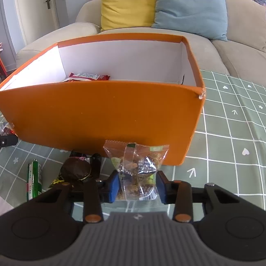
Relative to the camera, is the green stick pack at pixel (34, 179) nearer than the red snack pack at pixel (88, 77)? Yes or no?
Yes.

Which is the far one, the black wrapper at pixel (76, 171) or the spot at pixel (174, 21)?
The spot at pixel (174, 21).

Guess how far the spot at pixel (59, 89) is from the lens.
13.3cm.

